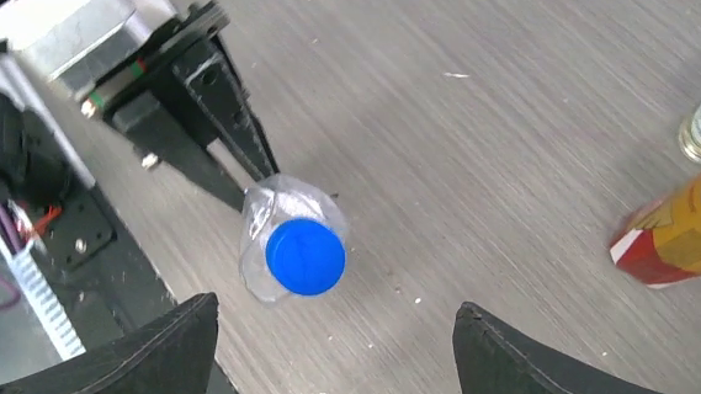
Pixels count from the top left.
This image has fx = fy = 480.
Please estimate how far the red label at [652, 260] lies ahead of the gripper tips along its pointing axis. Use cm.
16.2
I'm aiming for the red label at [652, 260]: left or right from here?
right
